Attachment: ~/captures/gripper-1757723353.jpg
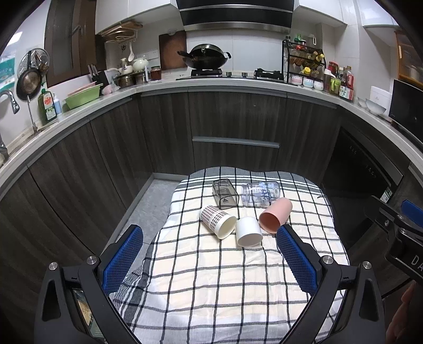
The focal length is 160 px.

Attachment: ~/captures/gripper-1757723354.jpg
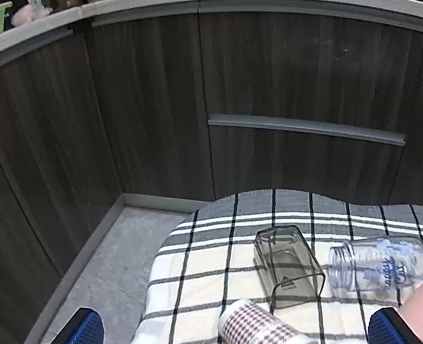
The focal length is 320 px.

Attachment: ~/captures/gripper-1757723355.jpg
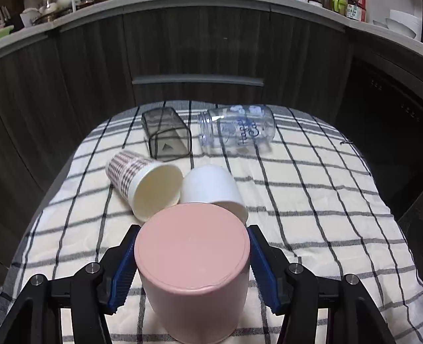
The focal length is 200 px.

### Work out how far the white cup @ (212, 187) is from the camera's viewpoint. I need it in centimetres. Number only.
19.6

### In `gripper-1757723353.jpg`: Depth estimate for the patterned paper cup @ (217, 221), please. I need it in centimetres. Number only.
40.9

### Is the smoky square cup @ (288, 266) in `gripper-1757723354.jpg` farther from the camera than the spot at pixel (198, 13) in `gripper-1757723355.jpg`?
No

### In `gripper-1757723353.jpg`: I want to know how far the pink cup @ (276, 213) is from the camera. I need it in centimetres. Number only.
40.6

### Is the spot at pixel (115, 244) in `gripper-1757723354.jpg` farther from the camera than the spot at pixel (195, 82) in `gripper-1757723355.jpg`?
Yes

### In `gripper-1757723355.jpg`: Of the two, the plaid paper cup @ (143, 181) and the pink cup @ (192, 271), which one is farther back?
plaid paper cup

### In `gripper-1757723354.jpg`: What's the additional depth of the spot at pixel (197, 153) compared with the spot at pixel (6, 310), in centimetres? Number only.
38.4

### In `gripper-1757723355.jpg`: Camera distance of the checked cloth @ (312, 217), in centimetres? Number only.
24.9

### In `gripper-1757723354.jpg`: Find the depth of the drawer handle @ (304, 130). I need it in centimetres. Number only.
90.0

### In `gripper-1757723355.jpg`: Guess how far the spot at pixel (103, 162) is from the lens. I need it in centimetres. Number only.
31.1

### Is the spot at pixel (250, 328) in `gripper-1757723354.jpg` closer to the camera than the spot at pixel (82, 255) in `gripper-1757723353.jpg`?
Yes

